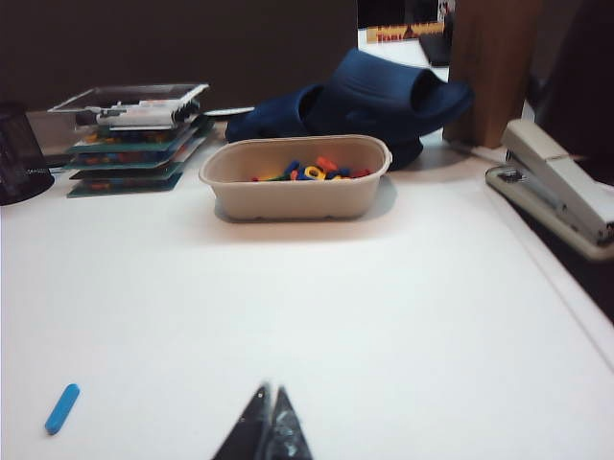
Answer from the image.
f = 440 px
What's the depth of the bar seen at <60, 409> in this frame? [mm]
=> 262 mm
which is deeper the spot at <122, 276> or the spot at <277, 119>
=> the spot at <277, 119>
What distance is the spot at <118, 419> from the camera at? [mm]
=> 258 mm
